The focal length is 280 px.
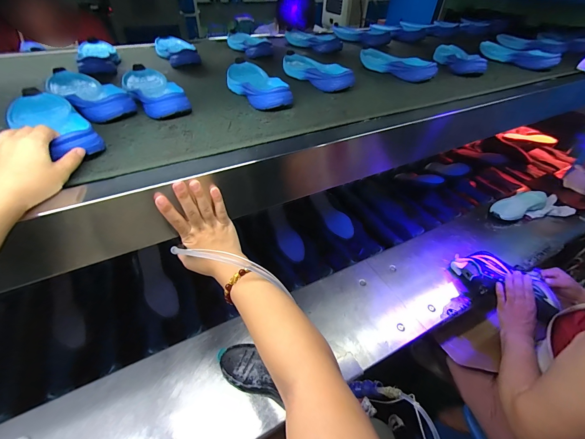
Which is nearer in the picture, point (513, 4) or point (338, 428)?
point (338, 428)

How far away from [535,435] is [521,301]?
0.289 m

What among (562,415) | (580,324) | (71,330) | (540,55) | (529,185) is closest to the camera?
(562,415)

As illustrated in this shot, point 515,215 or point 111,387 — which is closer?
point 111,387

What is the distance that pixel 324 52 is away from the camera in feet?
2.964

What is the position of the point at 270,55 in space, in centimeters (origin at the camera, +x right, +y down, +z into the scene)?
(-6.6, -48.6, 83.4)

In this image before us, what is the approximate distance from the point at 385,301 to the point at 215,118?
0.593 meters

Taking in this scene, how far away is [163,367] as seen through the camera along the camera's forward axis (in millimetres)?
579

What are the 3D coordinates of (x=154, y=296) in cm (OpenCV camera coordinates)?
(-36.5, 20.4, 74.2)

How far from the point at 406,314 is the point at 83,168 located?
72.3 centimetres

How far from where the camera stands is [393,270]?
790mm

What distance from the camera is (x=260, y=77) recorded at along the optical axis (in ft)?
2.098

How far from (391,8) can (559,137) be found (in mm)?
1036

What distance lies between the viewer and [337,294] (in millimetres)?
729

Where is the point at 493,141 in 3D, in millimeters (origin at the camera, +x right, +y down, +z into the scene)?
(1012, -391, 1413)

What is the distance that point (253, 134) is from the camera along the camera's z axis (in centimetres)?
47.8

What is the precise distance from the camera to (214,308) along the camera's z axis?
708 mm

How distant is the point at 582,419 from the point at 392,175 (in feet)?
3.008

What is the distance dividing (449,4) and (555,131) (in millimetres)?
790

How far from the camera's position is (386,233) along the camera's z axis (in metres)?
1.037

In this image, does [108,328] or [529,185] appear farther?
[529,185]

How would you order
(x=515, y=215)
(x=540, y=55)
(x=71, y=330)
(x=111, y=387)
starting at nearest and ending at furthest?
1. (x=111, y=387)
2. (x=71, y=330)
3. (x=540, y=55)
4. (x=515, y=215)

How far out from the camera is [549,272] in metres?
0.721
